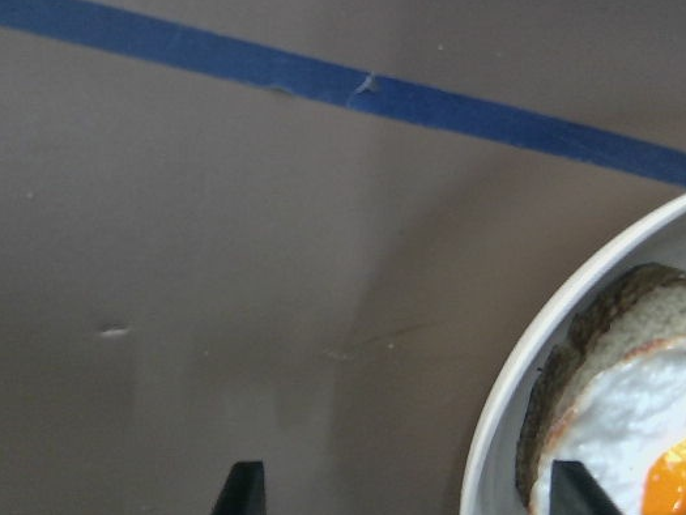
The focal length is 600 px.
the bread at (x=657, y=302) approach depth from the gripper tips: 1.6 cm
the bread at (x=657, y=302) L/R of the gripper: Right
